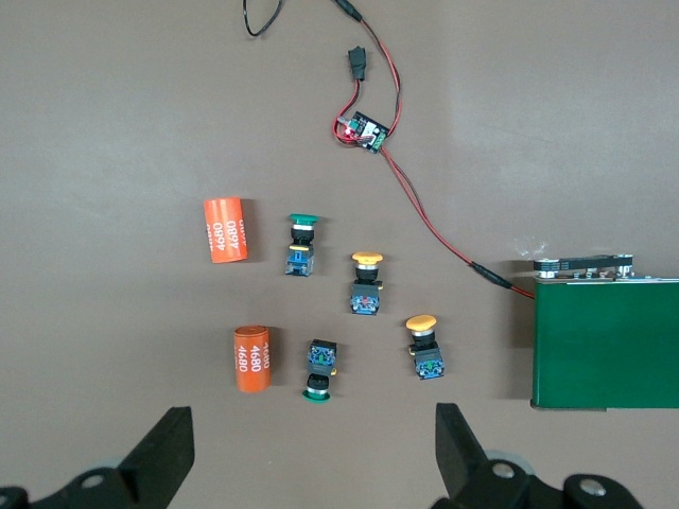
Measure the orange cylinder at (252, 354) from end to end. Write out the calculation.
Real size ≈ 8.6 cm
Opposite edges: (252, 326), (252, 391)
Size in pixels = 391 - 326 = 65 px
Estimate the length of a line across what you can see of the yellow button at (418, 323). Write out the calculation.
Real size ≈ 3.6 cm
Opposite edges: (406, 323), (435, 323)
Size in pixels = 435 - 406 = 29 px
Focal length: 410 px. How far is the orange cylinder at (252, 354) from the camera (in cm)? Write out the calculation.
Depth = focal length × real size / size in pixels = 410 × 8.6 / 65 = 54.2 cm
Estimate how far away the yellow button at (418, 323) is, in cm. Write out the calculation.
Depth = focal length × real size / size in pixels = 410 × 3.6 / 29 = 50.9 cm
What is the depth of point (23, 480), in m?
0.63
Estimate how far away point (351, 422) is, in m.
0.58
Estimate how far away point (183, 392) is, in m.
0.59
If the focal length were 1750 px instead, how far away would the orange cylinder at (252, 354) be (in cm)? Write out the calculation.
Depth = focal length × real size / size in pixels = 1750 × 8.6 / 65 = 231.5 cm
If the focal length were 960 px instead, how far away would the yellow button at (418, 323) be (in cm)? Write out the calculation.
Depth = focal length × real size / size in pixels = 960 × 3.6 / 29 = 119.2 cm
